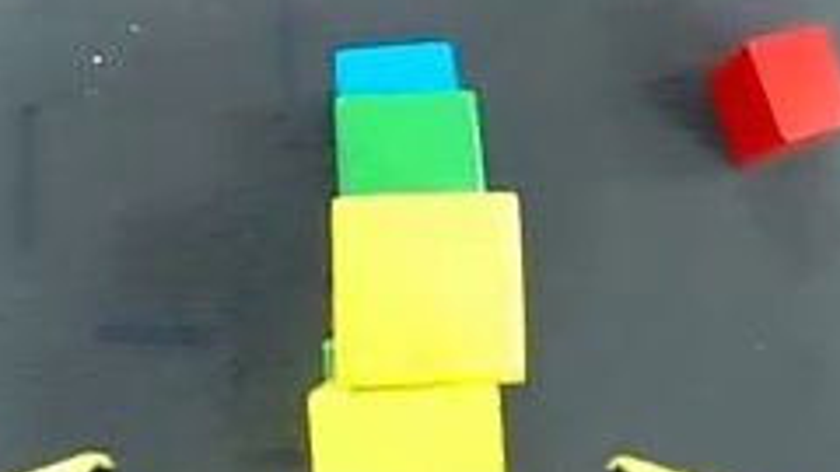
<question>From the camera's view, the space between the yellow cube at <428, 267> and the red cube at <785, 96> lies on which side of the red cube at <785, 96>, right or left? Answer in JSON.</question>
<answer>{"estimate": "left"}</answer>
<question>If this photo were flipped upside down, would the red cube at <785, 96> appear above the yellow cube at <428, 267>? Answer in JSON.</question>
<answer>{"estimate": "no"}</answer>
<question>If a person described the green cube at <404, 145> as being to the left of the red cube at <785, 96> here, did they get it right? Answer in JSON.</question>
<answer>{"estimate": "yes"}</answer>
